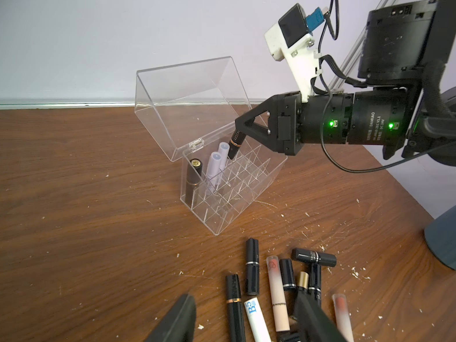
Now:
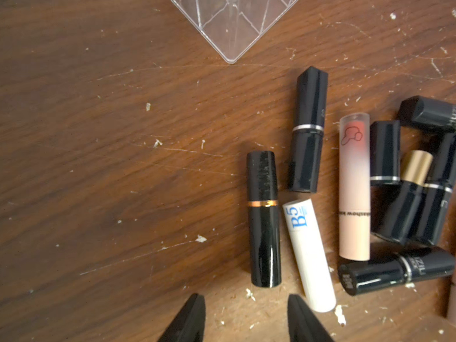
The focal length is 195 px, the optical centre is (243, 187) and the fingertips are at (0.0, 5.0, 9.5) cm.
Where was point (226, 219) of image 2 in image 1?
[214, 314]
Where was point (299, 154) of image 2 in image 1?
[249, 275]
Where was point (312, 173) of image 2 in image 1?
[256, 283]
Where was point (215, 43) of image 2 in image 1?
[210, 227]
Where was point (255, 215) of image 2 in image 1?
[230, 307]
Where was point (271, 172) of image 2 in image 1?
[237, 284]
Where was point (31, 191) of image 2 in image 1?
[110, 302]
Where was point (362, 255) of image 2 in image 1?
[285, 327]
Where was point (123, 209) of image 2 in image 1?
[158, 310]
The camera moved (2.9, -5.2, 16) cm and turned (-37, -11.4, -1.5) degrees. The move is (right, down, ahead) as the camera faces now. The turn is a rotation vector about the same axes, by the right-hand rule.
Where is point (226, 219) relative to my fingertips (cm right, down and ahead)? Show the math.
Same point in image 1: (214, 314)
Lens distortion: small, but non-square pixels can throw off triangulation
Estimated depth: about 13.7 cm
Right of the camera = (x - centre x) * depth / focal length = (226 - 243) * 13.7 / 195 = -1.2 cm
Down from the camera = (y - centre y) * depth / focal length = (219 - 187) * 13.7 / 195 = 2.2 cm
Offset = (right, down, depth) - fingertips = (-1.2, 2.2, 13.7) - (0.0, 5.0, 9.5) = (-1.2, -2.8, 4.2) cm
Would the fingertips close on that exact spot? no
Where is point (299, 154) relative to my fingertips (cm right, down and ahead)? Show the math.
Same point in image 1: (249, 275)
Lens distortion: small, but non-square pixels can throw off triangulation
Estimated depth: about 12.8 cm
Right of the camera: about 3.6 cm
Down from the camera: about -2.0 cm
Offset = (right, down, depth) - fingertips = (3.6, -2.0, 12.8) - (0.0, 5.0, 9.5) = (3.6, -7.0, 3.3) cm
Would the fingertips close on that exact spot? no
